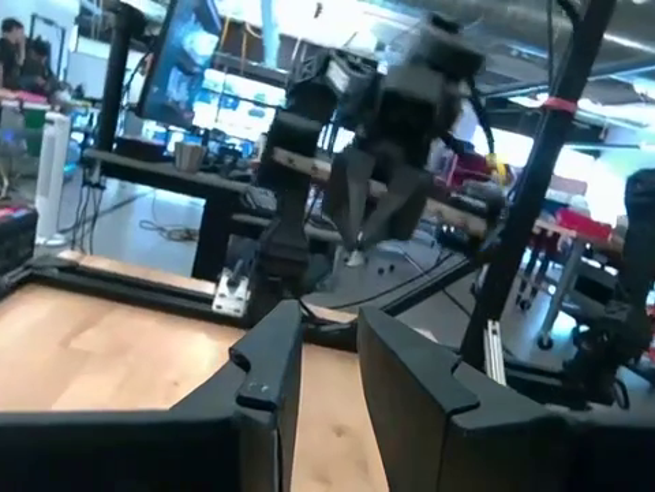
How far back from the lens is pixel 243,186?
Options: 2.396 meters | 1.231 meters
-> 1.231 meters
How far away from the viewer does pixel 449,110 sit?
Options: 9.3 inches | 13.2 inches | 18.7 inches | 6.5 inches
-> 13.2 inches
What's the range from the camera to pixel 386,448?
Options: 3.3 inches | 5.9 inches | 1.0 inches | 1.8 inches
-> 3.3 inches
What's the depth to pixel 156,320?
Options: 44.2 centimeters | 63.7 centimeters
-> 63.7 centimeters
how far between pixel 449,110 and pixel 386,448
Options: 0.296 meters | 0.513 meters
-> 0.296 meters
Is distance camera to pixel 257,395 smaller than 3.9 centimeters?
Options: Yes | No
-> No
